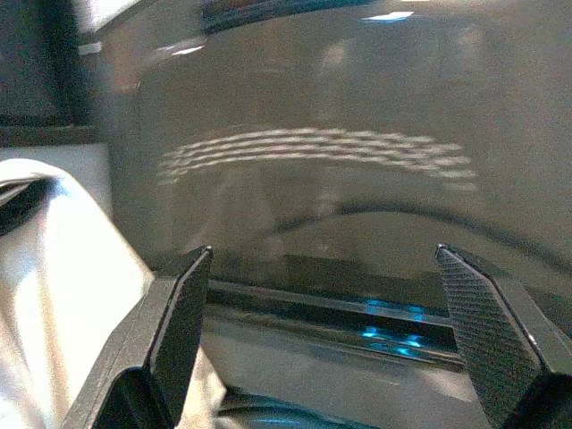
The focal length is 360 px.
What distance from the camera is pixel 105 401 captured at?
0.204 feet

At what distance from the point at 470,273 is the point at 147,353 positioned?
78mm

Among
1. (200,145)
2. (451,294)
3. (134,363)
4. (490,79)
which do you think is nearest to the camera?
(134,363)

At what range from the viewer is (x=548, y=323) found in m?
0.073

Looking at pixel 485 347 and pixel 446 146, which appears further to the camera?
pixel 446 146

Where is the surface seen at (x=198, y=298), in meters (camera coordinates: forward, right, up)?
(0.096, -0.023, -0.023)

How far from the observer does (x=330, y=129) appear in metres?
0.282

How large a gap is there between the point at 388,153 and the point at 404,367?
15.3cm

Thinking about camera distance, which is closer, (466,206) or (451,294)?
(451,294)

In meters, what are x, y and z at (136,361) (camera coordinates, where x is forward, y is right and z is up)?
(0.067, -0.028, -0.028)

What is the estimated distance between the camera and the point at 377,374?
26.9cm

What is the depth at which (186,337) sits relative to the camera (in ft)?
0.285

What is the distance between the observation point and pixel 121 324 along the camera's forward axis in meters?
0.076

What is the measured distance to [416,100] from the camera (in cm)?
24.3

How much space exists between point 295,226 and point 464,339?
0.221 m

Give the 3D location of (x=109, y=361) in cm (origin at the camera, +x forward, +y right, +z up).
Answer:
(6.8, -3.4, -2.9)

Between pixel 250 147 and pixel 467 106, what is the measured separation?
17.5cm

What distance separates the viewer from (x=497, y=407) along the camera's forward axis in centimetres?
7.9

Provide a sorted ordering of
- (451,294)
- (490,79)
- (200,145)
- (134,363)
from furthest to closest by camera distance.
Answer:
(200,145) → (490,79) → (451,294) → (134,363)

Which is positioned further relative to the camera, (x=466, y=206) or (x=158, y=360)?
(x=466, y=206)

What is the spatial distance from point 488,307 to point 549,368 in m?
0.020

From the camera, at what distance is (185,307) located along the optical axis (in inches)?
3.39
